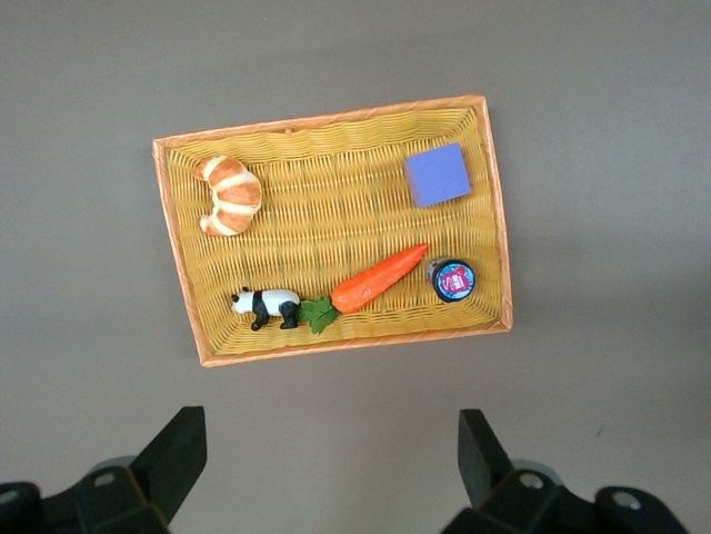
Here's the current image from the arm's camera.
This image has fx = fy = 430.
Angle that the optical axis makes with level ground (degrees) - 83 deg
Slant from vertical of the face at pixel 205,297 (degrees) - 29 deg
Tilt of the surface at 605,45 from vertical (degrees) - 90 deg
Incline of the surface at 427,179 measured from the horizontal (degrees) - 2 deg
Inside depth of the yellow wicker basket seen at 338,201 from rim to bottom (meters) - 0.063 metres
